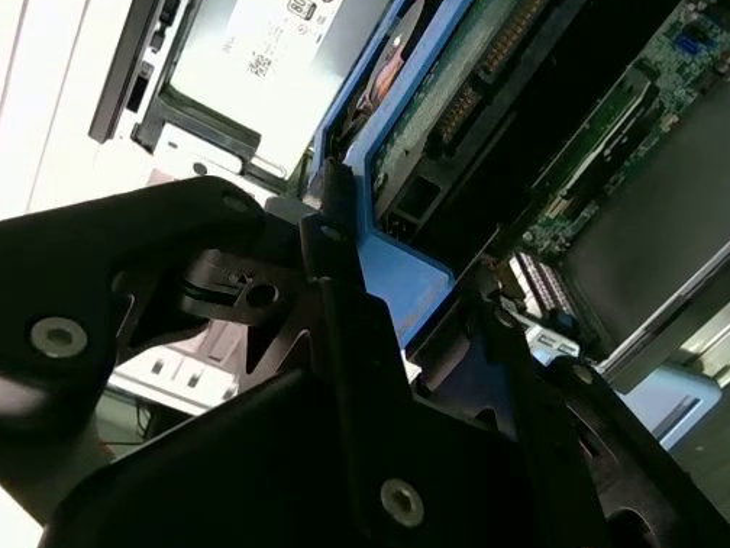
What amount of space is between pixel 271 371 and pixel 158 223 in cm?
3.2

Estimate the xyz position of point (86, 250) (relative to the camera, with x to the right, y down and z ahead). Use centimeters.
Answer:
(-3.9, -0.3, 8.0)

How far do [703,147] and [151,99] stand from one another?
36.8 centimetres

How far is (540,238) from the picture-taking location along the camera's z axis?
49.7 centimetres

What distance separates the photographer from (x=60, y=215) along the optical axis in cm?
8.3

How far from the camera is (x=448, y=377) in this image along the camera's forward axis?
0.126 meters

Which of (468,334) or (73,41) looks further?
(73,41)

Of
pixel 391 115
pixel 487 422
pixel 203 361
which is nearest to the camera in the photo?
pixel 487 422

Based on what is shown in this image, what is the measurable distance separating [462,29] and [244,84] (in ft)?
0.568

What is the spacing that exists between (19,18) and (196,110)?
22.6 centimetres

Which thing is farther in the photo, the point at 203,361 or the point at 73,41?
the point at 203,361

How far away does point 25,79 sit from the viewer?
0.426 m

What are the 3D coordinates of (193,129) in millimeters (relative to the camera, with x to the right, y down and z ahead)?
(-87, -73, 285)

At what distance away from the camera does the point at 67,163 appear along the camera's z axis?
46.4 centimetres

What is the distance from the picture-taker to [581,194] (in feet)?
1.547

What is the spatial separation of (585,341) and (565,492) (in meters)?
0.334

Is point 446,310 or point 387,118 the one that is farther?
point 387,118

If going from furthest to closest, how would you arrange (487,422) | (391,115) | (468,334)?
(391,115), (468,334), (487,422)

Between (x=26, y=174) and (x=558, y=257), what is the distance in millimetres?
459

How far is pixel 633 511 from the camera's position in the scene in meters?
0.099

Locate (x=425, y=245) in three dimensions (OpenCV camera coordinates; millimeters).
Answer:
(14, -7, 138)

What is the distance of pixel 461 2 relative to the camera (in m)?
0.137

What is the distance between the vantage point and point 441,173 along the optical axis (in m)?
0.130
